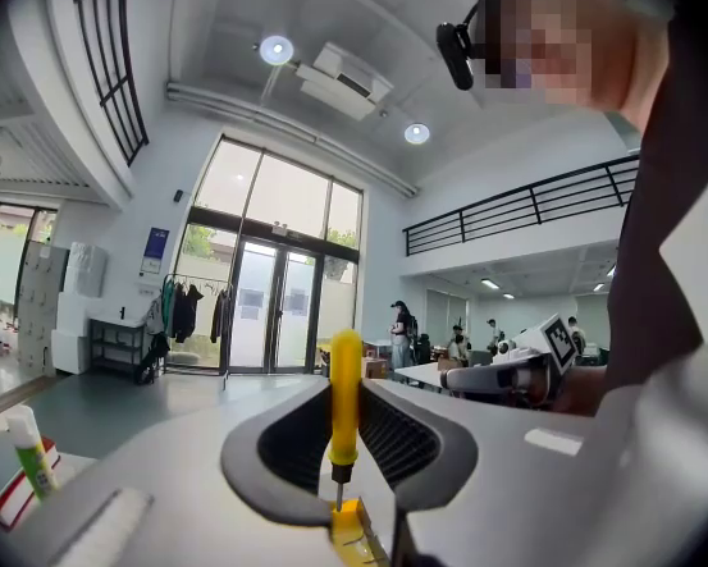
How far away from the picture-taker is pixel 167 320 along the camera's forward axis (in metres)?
1.812

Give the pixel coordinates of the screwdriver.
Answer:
(345, 399)

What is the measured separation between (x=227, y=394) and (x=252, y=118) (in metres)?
4.556

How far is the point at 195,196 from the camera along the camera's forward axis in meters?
2.423

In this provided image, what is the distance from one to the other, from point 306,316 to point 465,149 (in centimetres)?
510.2

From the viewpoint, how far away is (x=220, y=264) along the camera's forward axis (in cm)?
271.8

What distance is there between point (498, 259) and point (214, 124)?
5.600 meters

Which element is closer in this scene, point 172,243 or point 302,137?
point 172,243

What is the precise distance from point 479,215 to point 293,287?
12.780ft

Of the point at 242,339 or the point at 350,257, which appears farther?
the point at 350,257

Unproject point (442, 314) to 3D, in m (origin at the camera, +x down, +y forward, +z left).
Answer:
(0.950, 5.708, -2.744)

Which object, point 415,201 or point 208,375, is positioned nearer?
point 208,375

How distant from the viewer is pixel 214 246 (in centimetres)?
267.0

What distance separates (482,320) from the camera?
229.73 inches

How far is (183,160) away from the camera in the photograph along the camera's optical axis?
84.41 inches

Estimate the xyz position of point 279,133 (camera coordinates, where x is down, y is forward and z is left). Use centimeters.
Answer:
(-299.7, 310.9, 143.8)

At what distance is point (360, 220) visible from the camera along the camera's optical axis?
4.525 m

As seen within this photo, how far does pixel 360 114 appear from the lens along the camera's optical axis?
3.085 metres
